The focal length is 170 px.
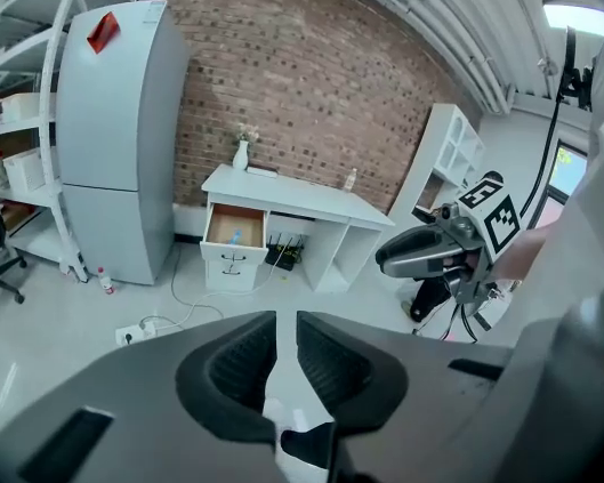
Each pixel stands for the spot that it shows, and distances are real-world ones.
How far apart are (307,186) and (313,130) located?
20.01 inches

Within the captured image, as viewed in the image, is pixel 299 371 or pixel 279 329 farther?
pixel 279 329

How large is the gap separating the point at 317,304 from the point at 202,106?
1859mm

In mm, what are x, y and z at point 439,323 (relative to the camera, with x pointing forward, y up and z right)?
(1713, -1016, 1659)

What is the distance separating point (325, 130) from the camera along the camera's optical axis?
1.35 meters

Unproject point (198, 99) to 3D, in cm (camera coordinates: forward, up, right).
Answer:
(90.1, 103.9, -75.8)

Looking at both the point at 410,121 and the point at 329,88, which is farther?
the point at 410,121

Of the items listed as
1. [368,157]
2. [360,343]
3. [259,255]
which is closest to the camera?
[360,343]

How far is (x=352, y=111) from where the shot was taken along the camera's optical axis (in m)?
1.30

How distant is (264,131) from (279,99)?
0.933 feet

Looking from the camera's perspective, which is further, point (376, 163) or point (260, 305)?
point (376, 163)

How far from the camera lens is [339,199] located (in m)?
1.36

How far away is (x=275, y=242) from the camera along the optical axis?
1798mm

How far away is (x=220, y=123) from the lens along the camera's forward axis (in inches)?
41.99

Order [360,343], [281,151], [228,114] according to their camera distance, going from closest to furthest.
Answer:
[360,343], [228,114], [281,151]

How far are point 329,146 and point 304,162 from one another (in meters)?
0.28

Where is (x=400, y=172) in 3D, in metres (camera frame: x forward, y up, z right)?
(1.890, 0.828, 1.225)

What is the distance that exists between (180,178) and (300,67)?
4.401 feet

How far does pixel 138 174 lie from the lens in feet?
2.02

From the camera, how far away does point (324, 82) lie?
1.09 metres

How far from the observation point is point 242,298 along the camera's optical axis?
126.9 centimetres

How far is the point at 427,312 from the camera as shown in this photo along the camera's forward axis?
1.57m

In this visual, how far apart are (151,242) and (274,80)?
1.48 meters
